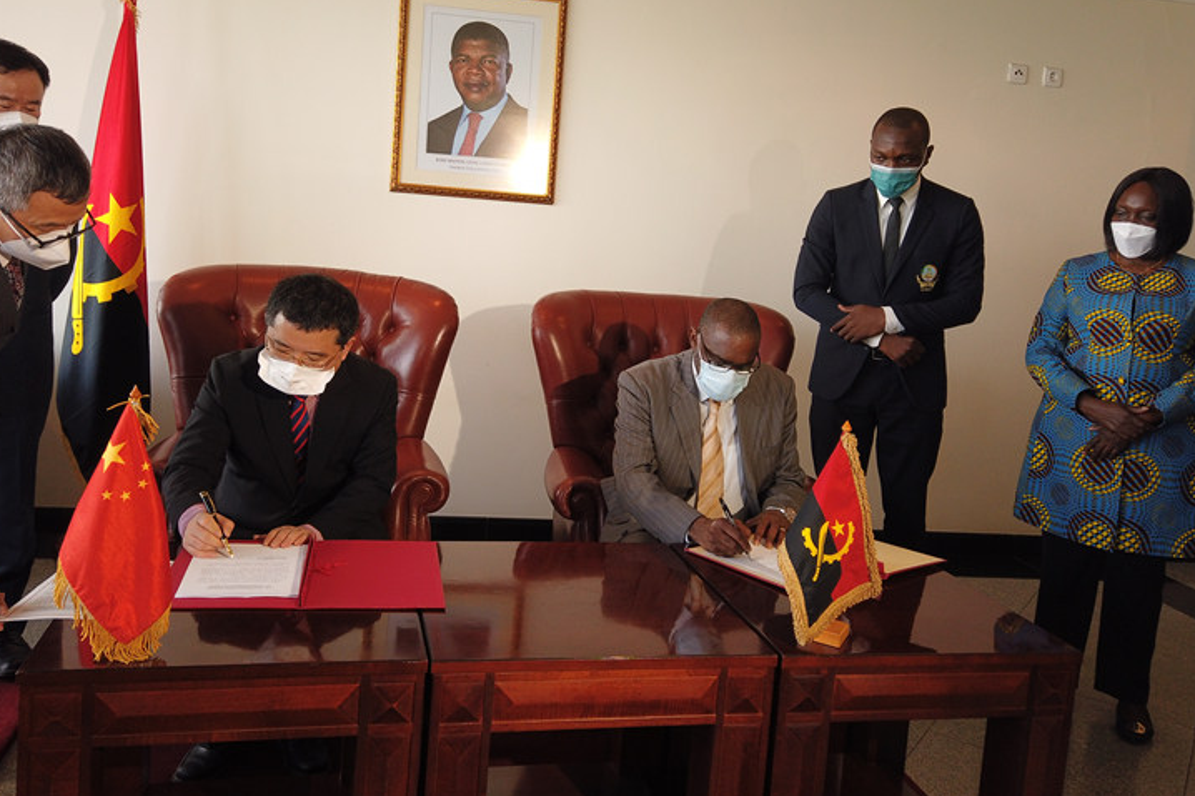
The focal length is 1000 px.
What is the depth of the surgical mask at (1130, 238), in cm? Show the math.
Edge pixels: (1112, 239), (1155, 239)
True size ≈ 11.8 cm
Apparent size = 1155 − 1112 = 43 px
Depth = focal length × true size / apparent size = 1000 × 11.8 / 43 = 274.4 cm
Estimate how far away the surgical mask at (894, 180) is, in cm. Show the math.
Edge pixels: (870, 178), (918, 178)
True size ≈ 13.9 cm
Apparent size = 918 − 870 = 48 px
Depth = focal length × true size / apparent size = 1000 × 13.9 / 48 = 289.6 cm
